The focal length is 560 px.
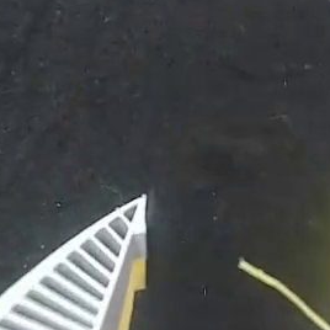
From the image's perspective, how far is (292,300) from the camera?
18.7 cm

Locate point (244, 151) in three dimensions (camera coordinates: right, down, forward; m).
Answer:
(0.029, -0.005, 0.204)

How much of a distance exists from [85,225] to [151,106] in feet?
0.165

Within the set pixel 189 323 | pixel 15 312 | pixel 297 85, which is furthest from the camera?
pixel 297 85

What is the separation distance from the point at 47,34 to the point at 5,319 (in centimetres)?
13.4

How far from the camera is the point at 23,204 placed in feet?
0.598

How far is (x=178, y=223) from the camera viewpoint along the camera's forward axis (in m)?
0.189

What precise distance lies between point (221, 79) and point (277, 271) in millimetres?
75

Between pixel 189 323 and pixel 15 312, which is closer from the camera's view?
pixel 15 312

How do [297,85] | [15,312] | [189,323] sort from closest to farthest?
[15,312]
[189,323]
[297,85]

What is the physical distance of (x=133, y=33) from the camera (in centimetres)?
21.5

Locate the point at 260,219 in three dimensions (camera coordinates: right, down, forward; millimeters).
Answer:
(33, 19, 195)

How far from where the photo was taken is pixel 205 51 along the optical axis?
21.6 centimetres

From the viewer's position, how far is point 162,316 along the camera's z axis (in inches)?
6.97

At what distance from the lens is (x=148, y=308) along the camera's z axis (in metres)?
0.177

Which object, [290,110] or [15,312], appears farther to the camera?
[290,110]

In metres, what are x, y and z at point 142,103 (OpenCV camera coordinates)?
(-0.008, -0.023, 0.204)

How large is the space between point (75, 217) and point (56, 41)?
0.067 meters

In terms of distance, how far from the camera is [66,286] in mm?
103

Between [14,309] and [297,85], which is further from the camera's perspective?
[297,85]

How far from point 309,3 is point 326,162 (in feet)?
0.240

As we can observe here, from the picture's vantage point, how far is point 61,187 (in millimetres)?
187

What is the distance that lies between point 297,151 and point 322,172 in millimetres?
12
